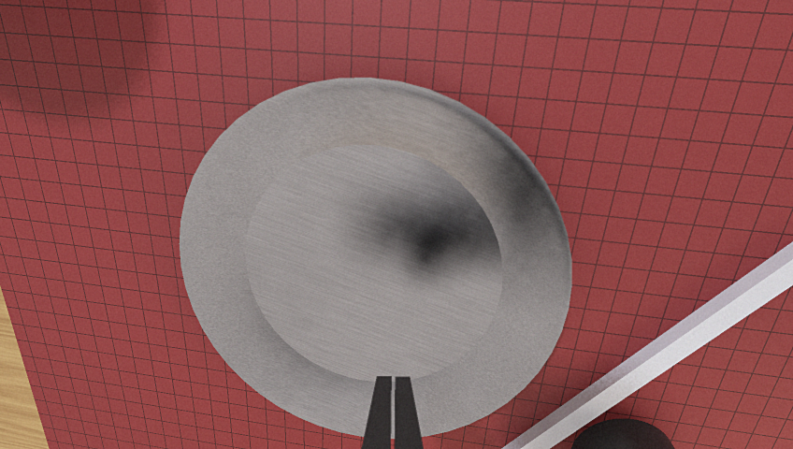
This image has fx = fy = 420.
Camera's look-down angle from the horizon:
69 degrees
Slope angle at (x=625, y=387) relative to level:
0 degrees
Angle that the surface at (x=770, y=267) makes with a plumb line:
1 degree
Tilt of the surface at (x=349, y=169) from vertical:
90 degrees
